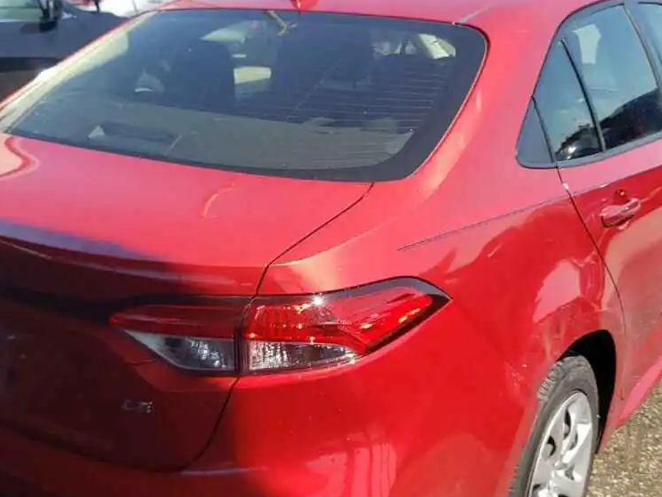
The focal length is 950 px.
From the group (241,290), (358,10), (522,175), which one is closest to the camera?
(241,290)

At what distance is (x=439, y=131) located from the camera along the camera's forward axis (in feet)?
7.29

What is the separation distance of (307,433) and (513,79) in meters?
1.15

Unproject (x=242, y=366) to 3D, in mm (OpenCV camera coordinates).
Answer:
(-161, 216, 1725)

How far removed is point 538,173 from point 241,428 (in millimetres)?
1046

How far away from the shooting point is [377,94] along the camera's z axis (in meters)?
2.43

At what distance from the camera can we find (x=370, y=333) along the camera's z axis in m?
1.78

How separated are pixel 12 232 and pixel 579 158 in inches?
57.9

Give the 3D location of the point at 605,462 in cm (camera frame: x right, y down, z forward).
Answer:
(96, 75, 333)

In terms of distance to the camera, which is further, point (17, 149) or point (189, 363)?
point (17, 149)

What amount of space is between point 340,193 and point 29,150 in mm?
865

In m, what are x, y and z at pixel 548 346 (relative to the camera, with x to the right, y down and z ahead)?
(0.51, 0.23, 2.23)

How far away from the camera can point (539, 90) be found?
2.51 m

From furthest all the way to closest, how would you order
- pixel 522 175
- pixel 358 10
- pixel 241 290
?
pixel 358 10, pixel 522 175, pixel 241 290

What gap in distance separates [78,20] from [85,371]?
5141 mm

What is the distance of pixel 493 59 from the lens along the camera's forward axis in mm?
2452

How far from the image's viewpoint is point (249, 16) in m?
2.91

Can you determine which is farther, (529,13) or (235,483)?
(529,13)

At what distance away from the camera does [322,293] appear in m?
1.73

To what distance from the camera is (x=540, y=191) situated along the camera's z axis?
2.31 m

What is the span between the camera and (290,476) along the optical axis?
1748 mm

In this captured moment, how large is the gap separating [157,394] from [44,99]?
1.35 m

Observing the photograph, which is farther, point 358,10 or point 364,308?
point 358,10
